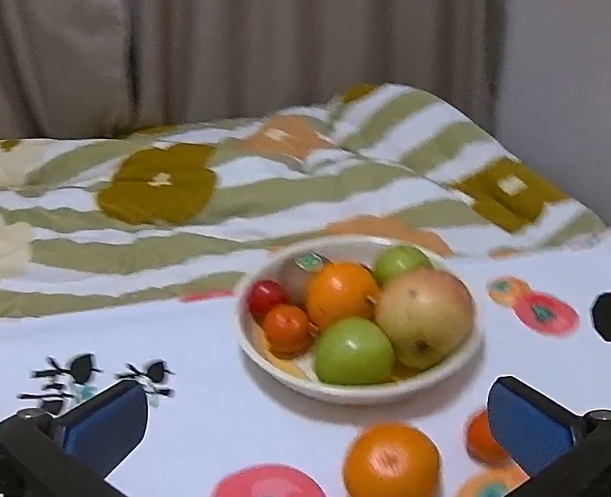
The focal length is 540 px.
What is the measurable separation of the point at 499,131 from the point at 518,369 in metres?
1.284

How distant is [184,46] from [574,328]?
1.210 meters

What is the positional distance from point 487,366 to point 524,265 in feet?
0.518

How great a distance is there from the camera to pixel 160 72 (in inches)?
51.38

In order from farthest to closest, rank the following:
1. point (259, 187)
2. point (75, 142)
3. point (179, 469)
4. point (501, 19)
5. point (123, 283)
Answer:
point (501, 19)
point (75, 142)
point (259, 187)
point (123, 283)
point (179, 469)

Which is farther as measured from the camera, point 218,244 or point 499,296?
point 218,244

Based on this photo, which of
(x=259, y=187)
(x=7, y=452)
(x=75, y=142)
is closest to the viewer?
(x=7, y=452)

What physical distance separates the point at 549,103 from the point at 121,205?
41.53 inches

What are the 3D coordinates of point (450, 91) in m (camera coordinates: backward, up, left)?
(-1.550, 0.474, -0.434)

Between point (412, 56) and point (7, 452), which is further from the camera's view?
point (412, 56)

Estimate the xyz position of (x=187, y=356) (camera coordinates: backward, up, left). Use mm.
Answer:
(-426, -87, 95)

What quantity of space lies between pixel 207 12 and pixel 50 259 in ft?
2.551

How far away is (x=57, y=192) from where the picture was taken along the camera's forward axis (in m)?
1.060

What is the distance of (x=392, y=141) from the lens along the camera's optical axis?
119.4 cm

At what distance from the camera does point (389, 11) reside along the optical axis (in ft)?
4.633

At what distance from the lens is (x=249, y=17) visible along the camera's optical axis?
1.337 m

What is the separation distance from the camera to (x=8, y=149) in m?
1.217

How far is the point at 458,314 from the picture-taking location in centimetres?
36.0

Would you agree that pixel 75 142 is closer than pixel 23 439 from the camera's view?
No

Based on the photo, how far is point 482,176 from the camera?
3.451ft

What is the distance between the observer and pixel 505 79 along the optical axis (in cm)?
143.2

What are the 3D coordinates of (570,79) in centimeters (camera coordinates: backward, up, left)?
(-116.0, 41.2, -64.0)

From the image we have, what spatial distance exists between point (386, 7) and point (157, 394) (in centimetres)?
132.1
